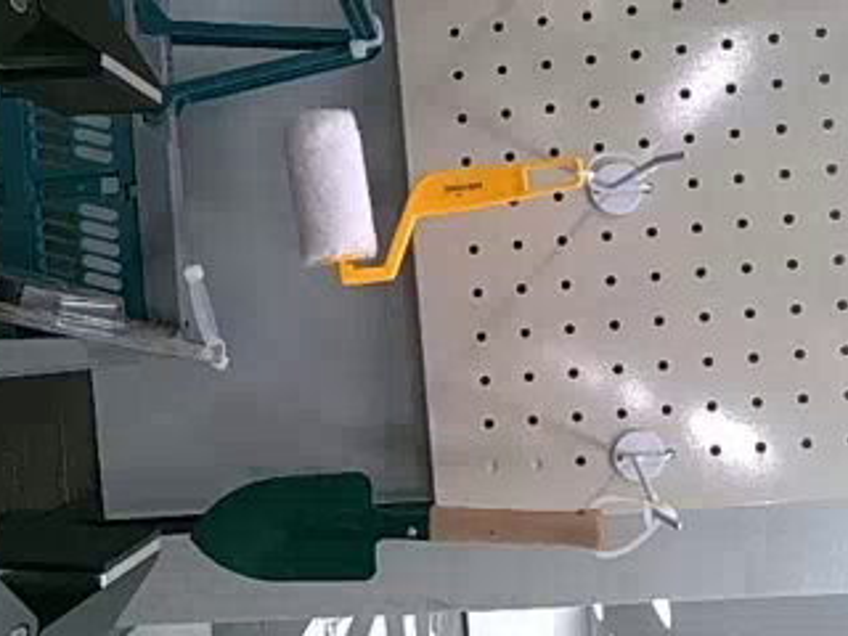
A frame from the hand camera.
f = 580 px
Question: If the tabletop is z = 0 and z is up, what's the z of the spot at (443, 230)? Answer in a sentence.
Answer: Relative to the tabletop, the height of the spot at (443, 230) is 29mm.

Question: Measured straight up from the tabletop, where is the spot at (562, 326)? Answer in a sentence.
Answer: Measured up from the tabletop, the spot at (562, 326) is at 29mm.

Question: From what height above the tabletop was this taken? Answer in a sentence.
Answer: The camera is 411mm above the tabletop.

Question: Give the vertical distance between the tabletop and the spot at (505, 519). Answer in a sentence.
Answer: Relative to the tabletop, the height of the spot at (505, 519) is 116mm.

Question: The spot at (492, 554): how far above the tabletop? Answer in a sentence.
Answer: Measured up from the tabletop, the spot at (492, 554) is at 0mm.

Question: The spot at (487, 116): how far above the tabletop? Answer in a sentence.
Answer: The spot at (487, 116) is 29mm above the tabletop.

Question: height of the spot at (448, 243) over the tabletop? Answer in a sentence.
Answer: The spot at (448, 243) is 29mm above the tabletop.

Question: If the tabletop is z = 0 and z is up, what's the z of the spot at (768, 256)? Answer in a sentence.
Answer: Relative to the tabletop, the height of the spot at (768, 256) is 29mm.

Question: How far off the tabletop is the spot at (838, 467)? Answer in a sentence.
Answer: The spot at (838, 467) is 27mm above the tabletop.

